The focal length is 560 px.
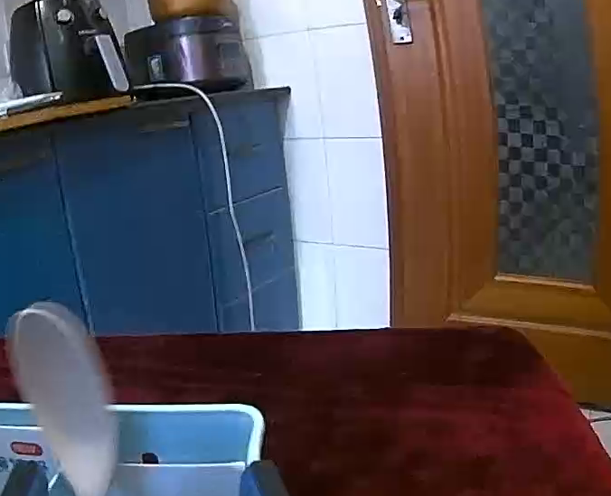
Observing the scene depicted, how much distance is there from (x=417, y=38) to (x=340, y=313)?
813 mm

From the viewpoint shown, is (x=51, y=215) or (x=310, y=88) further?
(x=310, y=88)

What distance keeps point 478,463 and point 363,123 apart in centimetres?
123.9

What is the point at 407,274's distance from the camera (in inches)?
54.84

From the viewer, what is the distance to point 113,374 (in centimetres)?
37.8

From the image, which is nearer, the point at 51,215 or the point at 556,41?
the point at 51,215

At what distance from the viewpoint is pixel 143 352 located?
1.342 feet

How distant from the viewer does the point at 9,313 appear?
2.588 feet

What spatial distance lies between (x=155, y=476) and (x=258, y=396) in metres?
0.194

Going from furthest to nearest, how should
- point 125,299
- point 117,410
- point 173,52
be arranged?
point 173,52 → point 125,299 → point 117,410

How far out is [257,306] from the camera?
146.0 centimetres

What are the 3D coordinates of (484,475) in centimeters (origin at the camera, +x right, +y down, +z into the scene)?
(9.9, 11.0, 26.2)

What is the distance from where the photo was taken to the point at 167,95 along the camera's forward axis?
1.214 metres

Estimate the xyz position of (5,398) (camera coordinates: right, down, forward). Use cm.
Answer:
(-21.2, 10.6, 34.3)

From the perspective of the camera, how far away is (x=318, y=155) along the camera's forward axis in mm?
1516

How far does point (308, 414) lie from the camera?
12.79 inches

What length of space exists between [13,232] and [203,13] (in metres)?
0.816

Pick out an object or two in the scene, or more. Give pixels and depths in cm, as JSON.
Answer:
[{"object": "white spoon", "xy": [67, 396], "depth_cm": 14.0}, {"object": "holder", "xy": [211, 409], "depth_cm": 15.1}, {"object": "dark red cloth", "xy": [410, 432], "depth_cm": 30.2}]
